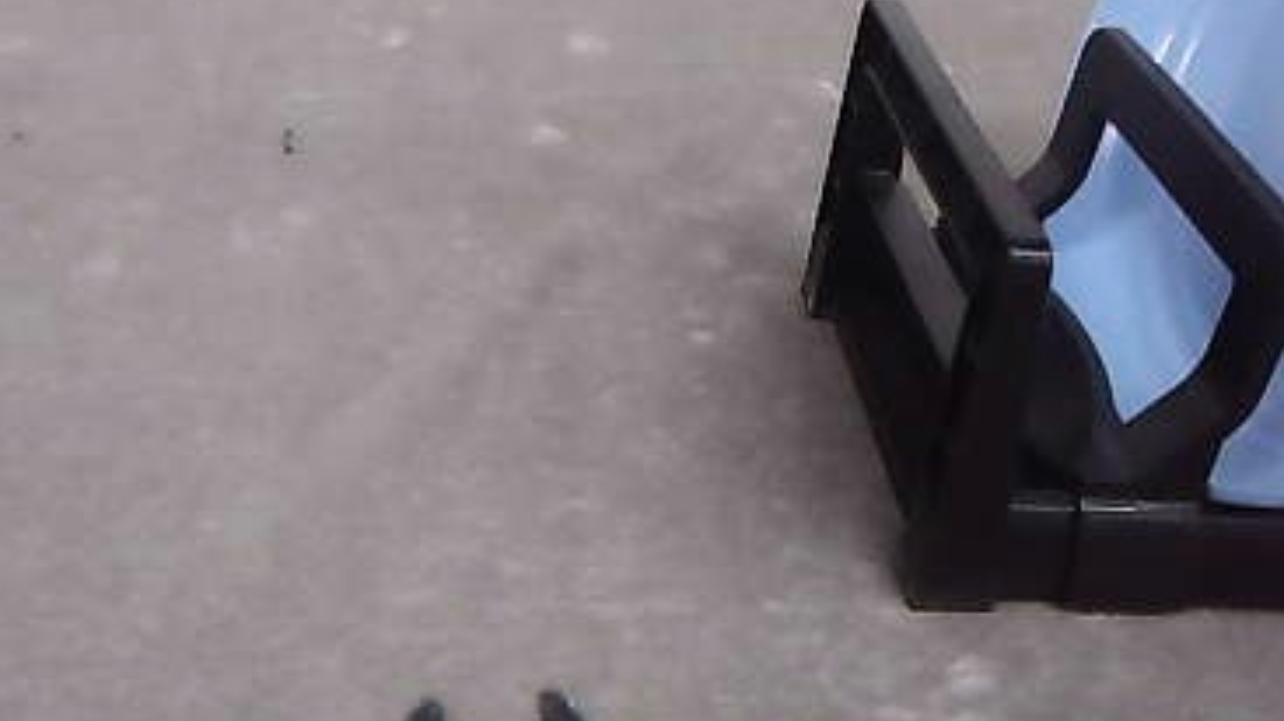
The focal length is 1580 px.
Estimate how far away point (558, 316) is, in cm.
39.2
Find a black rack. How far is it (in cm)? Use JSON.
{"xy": [1033, 495], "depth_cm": 30.7}
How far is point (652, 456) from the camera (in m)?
0.34
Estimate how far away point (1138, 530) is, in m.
0.30
